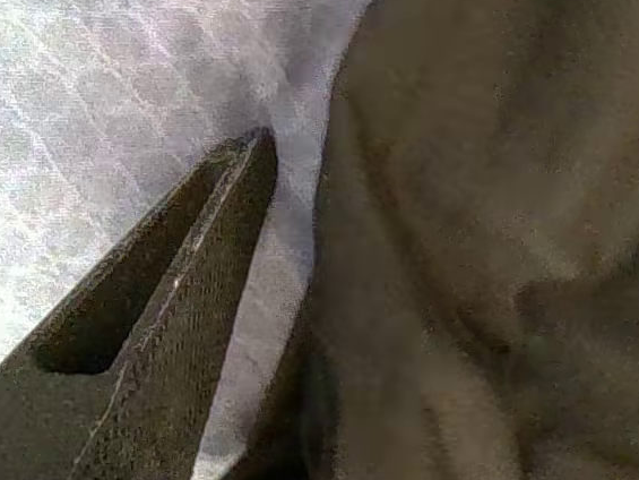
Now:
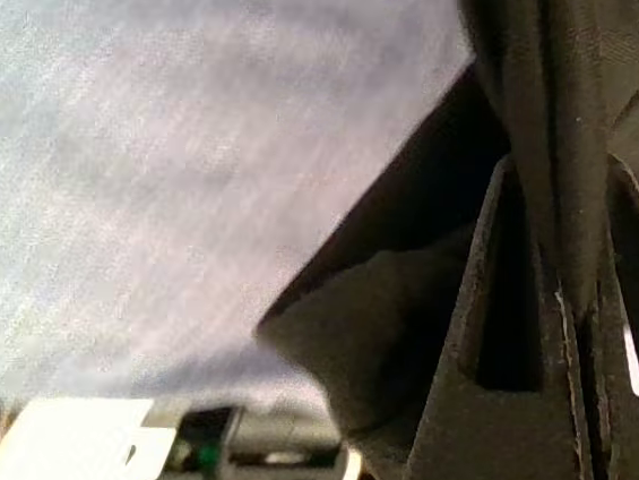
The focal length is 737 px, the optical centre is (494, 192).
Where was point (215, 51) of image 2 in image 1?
[269, 328]
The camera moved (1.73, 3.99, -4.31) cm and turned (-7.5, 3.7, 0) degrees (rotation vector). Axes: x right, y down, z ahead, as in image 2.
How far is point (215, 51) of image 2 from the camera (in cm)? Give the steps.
Same point in image 1: (269, 328)
Lens distortion: small
Without the rotation = (269, 328) rotated by (7.5, -3.7, 0) degrees = (220, 232)
Shift in y = 232 - 51 = 181 px
Pixels from centre = 232 - 192 = 40 px
Depth = (focal length * move down - pixels from centre * move ahead) / shift = (737 * 3.99 - 40 * (-4.31)) / 181 = (2940.63 - (-172.4)) / 181 = 3113.03 / 181 = 17.2 cm
